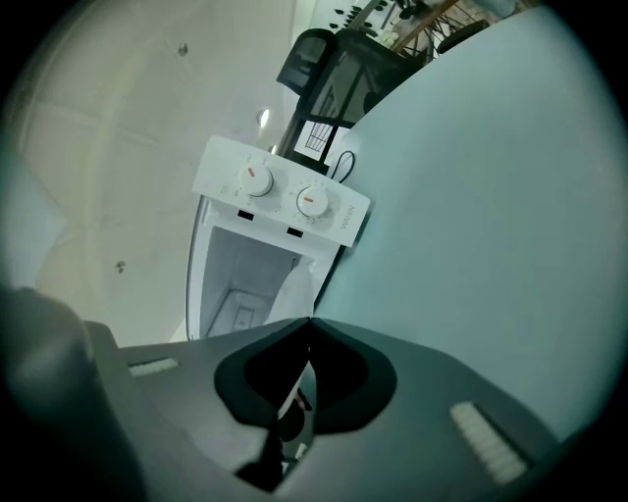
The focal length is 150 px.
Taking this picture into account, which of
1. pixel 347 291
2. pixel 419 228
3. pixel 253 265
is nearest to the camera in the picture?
pixel 419 228

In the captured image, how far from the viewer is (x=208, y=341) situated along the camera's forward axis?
6.1 centimetres

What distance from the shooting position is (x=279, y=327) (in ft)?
0.27

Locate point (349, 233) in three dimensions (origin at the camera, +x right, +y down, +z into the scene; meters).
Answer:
(0.060, -0.021, 0.232)

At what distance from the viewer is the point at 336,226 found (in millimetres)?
225

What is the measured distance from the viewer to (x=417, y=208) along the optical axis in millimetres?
161

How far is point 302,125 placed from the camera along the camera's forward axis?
0.68 metres

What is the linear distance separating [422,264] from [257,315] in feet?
1.79

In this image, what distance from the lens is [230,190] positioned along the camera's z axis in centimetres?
18.1

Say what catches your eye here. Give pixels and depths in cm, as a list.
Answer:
- control panel (285, 190): 19.6 cm

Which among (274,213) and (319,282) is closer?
(274,213)

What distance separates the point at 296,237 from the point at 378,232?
13.2 cm

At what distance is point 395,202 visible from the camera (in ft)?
0.66

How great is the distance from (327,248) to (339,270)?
52mm

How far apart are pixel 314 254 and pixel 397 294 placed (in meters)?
0.15

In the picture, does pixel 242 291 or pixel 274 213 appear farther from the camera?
pixel 242 291

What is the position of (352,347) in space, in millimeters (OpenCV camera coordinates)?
(21, 52, 67)

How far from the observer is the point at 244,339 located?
0.07 metres
